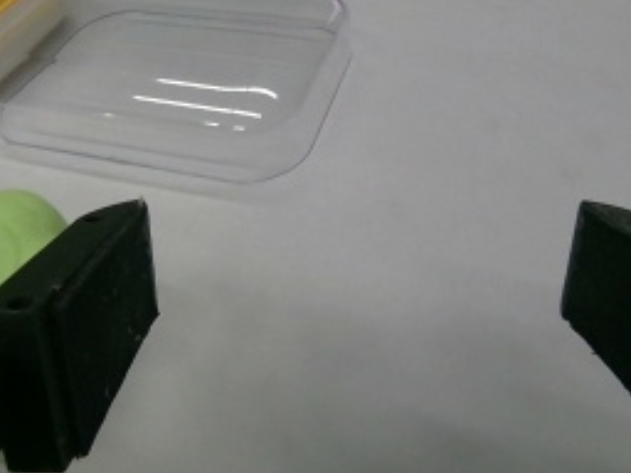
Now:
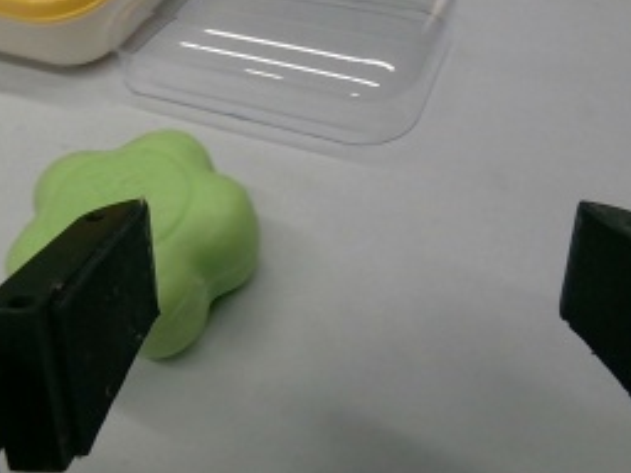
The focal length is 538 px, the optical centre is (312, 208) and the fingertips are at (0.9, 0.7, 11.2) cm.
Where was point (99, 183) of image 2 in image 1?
out of view
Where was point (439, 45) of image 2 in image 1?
[332, 64]
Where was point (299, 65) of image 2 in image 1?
[181, 101]
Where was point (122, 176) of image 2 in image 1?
out of view
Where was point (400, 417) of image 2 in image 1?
out of view
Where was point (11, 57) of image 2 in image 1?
out of view
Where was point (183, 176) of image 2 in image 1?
[13, 246]
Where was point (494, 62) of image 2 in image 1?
[390, 79]
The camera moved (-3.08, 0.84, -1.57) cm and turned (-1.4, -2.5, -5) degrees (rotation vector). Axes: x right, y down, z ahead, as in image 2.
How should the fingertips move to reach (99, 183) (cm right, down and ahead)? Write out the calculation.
Same point in image 1: out of view, so can't triangulate
Depth ~ 14.4 cm
Right of the camera = (x - centre x) * depth / focal length = (99 - 312) * 14.4 / 538 = -5.7 cm
Down from the camera = (y - centre y) * depth / focal length = (183 - 208) * 14.4 / 538 = -0.7 cm
From the fingertips = (right, down, depth) - fingertips = (-5.7, -0.7, 14.4) - (0.9, 0.7, 11.2) = (-6.6, -1.4, 3.2) cm
Between the fingers? no
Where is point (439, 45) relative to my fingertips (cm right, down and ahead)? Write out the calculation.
Same point in image 1: (332, 64)
Lens distortion: small
Corrected for the turn = (332, 64) rotated by (1.4, 2.5, 5) degrees = (369, 53)
Shift in x = 369 - 439 = -70 px
Pixels from centre = 369 - 312 = 57 px
Depth = (focal length * move right - pixels from centre * move ahead) / shift = (538 * (-3.08) - 57 * (-1.57)) / (-70) = (-1657.04 - (-89.49)) / (-70) = -1567.55 / (-70) = 22.4 cm
Right of the camera = (x - centre x) * depth / focal length = (439 - 312) * 22.4 / 538 = 5.3 cm
Down from the camera = (y - centre y) * depth / focal length = (45 - 208) * 22.4 / 538 = -6.8 cm
From the fingertips = (right, down, depth) - fingertips = (5.3, -6.8, 22.4) - (0.9, 0.7, 11.2) = (4.4, -7.5, 11.2) cm
Between the fingers? no
